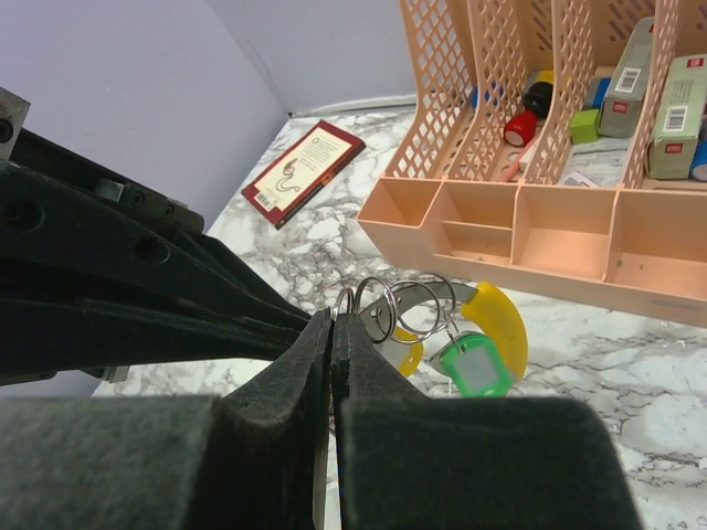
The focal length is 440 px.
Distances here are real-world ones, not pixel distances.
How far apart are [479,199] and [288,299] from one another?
28.3 cm

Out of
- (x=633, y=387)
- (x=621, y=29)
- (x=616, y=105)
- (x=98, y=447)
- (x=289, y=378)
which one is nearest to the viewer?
(x=98, y=447)

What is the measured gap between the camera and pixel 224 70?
2.653 ft

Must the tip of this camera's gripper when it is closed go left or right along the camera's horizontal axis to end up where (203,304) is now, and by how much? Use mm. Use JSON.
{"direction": "left", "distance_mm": 42}

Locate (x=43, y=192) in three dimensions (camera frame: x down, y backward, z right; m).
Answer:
(-0.018, -0.104, -0.076)

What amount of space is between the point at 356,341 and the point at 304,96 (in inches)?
33.18

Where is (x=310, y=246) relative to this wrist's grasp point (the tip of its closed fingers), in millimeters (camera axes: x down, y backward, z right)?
(-47, -477, -57)

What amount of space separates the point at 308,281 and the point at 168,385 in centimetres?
24.6

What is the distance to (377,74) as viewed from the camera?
0.73 m

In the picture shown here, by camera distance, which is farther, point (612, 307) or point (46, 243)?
point (612, 307)

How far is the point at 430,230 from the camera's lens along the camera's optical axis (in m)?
0.44

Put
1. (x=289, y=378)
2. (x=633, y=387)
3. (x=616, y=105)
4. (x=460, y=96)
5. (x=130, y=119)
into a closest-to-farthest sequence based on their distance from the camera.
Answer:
(x=289, y=378) → (x=633, y=387) → (x=616, y=105) → (x=460, y=96) → (x=130, y=119)

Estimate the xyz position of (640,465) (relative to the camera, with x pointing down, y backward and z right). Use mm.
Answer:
(145, -315, 209)

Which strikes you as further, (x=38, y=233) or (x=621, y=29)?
(x=621, y=29)

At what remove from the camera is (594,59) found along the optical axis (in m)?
0.52

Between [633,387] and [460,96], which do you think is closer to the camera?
[633,387]

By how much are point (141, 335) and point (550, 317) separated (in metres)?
0.37

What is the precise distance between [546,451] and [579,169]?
506 mm

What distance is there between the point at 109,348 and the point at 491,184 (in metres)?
0.37

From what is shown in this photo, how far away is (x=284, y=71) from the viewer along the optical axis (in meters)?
0.83

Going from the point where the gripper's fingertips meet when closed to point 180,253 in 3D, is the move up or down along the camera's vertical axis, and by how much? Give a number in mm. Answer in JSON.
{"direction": "up", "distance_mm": 22}

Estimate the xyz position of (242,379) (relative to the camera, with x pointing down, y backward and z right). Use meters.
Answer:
(0.141, -0.545, -0.142)

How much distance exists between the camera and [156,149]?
2.413ft

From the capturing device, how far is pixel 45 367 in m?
0.11

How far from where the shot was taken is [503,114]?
0.54m

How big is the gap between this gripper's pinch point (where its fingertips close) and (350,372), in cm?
5.8

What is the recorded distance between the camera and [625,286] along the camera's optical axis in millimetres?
350
